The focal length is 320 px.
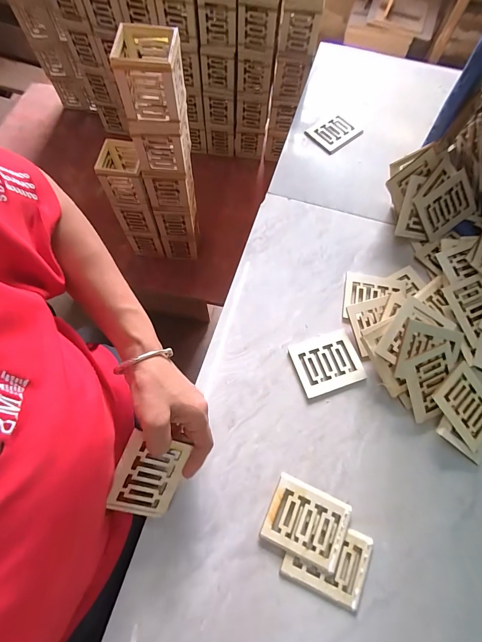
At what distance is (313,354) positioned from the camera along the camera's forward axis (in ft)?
1.328

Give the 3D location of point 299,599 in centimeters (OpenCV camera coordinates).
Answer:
(5.9, 27.8, 31.6)

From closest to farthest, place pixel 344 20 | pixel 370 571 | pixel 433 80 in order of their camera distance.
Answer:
1. pixel 370 571
2. pixel 433 80
3. pixel 344 20

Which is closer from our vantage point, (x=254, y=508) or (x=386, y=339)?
(x=254, y=508)

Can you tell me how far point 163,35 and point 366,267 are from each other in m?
0.387

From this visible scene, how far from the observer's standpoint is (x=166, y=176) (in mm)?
499

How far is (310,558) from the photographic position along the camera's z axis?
32.2cm

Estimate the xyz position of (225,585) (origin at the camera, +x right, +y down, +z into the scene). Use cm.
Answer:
(-1.6, 26.8, 31.9)

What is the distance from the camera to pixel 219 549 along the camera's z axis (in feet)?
1.083

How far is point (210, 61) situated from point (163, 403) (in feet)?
2.201

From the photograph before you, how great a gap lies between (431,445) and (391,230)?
0.986 feet

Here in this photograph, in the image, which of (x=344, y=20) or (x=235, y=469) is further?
(x=344, y=20)

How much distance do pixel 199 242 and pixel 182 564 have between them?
1.937ft

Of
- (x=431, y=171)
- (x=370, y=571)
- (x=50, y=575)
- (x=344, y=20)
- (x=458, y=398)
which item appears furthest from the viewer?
(x=344, y=20)

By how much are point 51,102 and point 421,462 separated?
1200 millimetres

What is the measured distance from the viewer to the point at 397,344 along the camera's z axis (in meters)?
0.376

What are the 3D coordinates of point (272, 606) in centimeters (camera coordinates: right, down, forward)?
(3.1, 28.3, 31.3)

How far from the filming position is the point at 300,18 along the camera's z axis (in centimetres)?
54.3

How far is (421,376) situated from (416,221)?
226 millimetres

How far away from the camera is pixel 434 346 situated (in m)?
0.365

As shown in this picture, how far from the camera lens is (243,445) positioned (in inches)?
14.42

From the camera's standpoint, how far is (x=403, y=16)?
1338mm

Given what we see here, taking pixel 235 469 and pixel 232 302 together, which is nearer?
pixel 235 469
